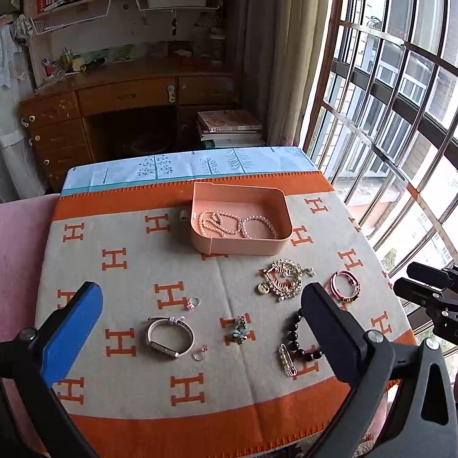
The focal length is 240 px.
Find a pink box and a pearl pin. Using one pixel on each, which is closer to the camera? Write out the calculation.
Pink box: pixel (241, 243), depth ~ 37.5 cm
Pearl pin: pixel (288, 360), depth ~ 28.0 cm
Depths: 28.0 < 37.5
Closer: pearl pin
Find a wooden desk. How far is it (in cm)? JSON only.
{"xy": [131, 98], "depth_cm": 100.9}
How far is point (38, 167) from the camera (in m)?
1.232
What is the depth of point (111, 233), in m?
0.426
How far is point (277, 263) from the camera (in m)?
0.386
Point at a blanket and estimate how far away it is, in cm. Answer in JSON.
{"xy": [131, 265], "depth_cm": 38.3}
